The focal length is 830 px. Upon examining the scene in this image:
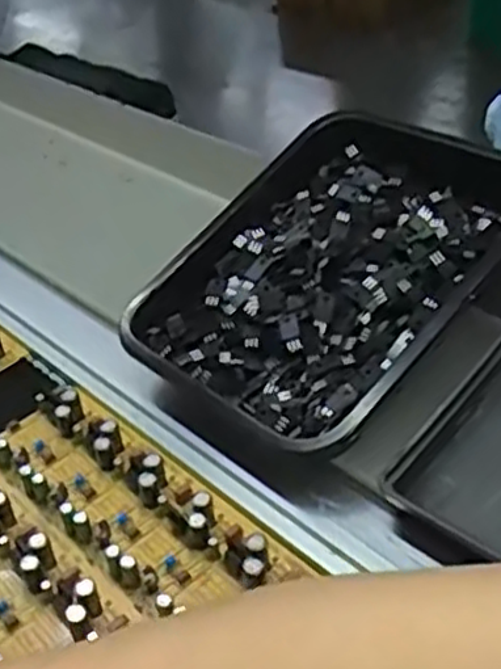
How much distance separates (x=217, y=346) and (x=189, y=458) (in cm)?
6.3

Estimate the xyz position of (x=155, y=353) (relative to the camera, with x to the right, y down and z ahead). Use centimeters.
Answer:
(-5.2, 1.1, 45.5)

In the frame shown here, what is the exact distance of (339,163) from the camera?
526mm

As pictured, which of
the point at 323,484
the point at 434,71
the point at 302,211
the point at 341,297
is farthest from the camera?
the point at 434,71

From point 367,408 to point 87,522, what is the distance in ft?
0.479

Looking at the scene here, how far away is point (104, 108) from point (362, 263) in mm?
333

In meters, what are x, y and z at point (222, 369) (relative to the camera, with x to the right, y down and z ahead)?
(-0.015, 0.019, 0.449)

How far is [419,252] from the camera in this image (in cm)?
45.3

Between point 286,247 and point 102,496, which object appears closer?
point 102,496

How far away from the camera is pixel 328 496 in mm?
407

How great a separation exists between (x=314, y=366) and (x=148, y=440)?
0.100 meters

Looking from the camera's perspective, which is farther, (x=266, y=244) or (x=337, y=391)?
(x=266, y=244)

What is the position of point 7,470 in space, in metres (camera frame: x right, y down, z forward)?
(-0.133, 0.074, 0.446)

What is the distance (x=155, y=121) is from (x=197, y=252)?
0.759 ft

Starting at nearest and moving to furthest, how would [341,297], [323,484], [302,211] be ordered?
[323,484], [341,297], [302,211]

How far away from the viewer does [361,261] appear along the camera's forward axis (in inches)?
17.99

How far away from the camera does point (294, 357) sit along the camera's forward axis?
44.6 cm

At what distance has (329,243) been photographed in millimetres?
469

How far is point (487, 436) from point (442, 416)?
0.026 m

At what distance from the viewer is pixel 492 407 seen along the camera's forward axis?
0.412 metres

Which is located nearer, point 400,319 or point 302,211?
point 400,319

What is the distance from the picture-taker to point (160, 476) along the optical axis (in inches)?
16.65

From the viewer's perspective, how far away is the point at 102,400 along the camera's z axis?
486 millimetres
